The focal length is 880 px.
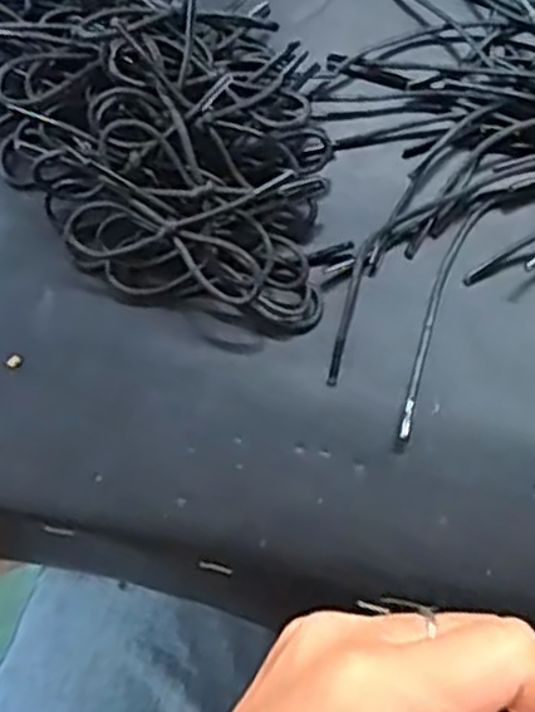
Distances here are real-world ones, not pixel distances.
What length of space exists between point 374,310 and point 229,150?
0.252 feet

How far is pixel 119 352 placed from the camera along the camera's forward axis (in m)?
0.31

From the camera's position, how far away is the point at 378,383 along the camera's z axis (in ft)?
0.99

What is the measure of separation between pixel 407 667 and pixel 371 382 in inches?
4.37

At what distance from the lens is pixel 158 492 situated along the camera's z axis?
11.78 inches

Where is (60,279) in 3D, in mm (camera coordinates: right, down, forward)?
(-74, -28, 317)

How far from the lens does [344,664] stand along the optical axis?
0.21 metres

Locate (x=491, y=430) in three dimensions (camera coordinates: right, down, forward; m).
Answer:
(0.075, 0.024, 0.294)

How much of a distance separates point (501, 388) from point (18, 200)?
189 mm

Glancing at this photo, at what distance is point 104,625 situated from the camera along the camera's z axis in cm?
40.9

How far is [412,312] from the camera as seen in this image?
30.8 centimetres

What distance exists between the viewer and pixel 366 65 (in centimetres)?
32.8

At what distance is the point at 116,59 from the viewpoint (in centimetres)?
29.2

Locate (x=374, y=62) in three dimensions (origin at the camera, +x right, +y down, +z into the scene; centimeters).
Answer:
(4.2, -11.4, 32.8)

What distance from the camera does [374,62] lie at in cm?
32.8

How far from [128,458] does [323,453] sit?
0.07 meters

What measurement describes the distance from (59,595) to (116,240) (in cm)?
19.4

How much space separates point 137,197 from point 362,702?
0.548ft
